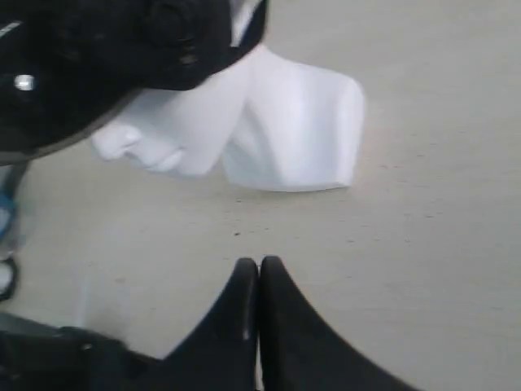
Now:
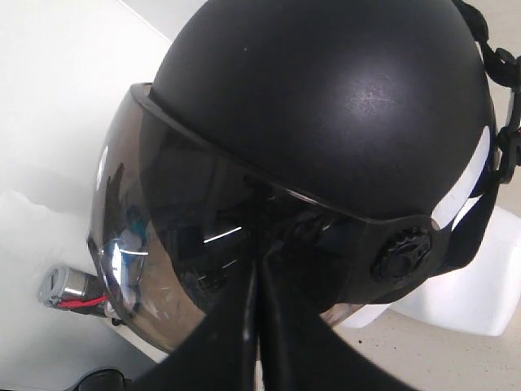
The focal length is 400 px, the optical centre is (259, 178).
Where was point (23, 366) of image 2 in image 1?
out of view
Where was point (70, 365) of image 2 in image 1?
out of view
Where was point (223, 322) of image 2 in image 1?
on the gripper
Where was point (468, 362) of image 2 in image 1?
[325, 214]
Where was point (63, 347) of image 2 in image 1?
out of view
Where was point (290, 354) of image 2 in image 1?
on the gripper
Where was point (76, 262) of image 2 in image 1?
out of view
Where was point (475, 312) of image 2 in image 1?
[323, 165]
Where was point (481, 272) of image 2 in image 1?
[322, 125]
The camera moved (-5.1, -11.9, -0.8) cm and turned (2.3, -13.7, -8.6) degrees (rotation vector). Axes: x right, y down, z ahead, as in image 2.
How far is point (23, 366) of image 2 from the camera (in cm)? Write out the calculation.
In image 1: out of view, so can't triangulate
Depth by eye: about 110.2 cm
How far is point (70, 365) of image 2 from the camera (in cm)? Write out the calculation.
In image 1: out of view, so can't triangulate
Depth by eye: about 117.9 cm
